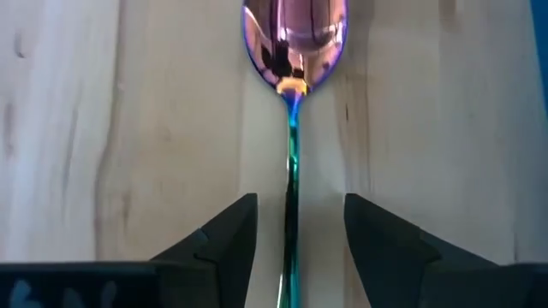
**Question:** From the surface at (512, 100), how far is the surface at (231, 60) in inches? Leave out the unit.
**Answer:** 4.9

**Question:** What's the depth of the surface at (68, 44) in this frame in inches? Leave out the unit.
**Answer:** 4.4

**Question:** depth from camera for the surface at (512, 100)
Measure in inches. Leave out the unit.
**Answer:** 4.8

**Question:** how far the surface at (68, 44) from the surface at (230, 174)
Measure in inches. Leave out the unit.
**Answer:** 3.3

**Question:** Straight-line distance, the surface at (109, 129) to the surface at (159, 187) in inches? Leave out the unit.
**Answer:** 1.2

